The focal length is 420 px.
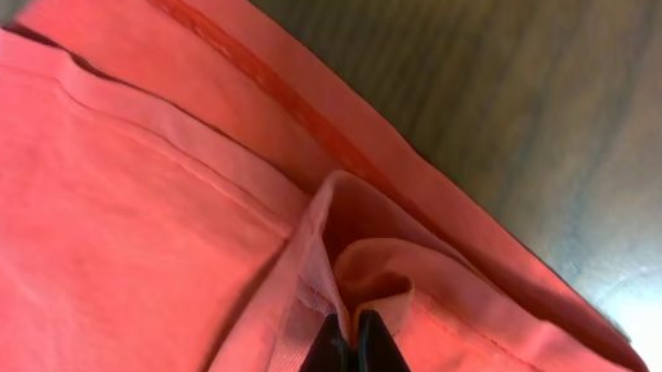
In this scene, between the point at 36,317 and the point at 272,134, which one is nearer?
the point at 272,134

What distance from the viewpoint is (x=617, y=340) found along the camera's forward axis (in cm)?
10.5

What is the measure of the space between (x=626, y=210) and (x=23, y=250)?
0.740 ft

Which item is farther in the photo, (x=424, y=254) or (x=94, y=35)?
(x=94, y=35)

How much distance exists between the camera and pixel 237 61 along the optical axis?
13.5cm

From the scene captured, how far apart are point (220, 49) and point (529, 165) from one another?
0.100 m

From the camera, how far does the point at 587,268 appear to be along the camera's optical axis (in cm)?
10.6

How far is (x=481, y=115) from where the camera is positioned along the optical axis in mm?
111

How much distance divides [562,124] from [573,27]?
2.4 cm

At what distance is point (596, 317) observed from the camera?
0.349ft

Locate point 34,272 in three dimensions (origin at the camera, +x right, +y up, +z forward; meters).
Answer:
(-0.129, -0.038, 0.186)

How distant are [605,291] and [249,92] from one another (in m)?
0.118

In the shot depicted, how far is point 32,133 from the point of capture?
17.4 centimetres

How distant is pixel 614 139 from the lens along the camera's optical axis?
0.328 feet

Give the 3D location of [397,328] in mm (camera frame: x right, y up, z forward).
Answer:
(20, -43, 124)

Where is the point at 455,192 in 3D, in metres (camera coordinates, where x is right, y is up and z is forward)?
(0.035, -0.002, 0.116)

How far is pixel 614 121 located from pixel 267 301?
11.6 centimetres

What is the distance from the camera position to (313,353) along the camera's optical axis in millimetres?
73

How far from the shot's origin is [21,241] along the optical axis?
7.30 inches

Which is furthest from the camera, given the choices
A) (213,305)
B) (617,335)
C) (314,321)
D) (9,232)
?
(9,232)

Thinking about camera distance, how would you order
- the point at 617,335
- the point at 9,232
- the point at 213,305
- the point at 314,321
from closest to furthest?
the point at 617,335
the point at 314,321
the point at 213,305
the point at 9,232

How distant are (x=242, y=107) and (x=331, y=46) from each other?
3.5cm
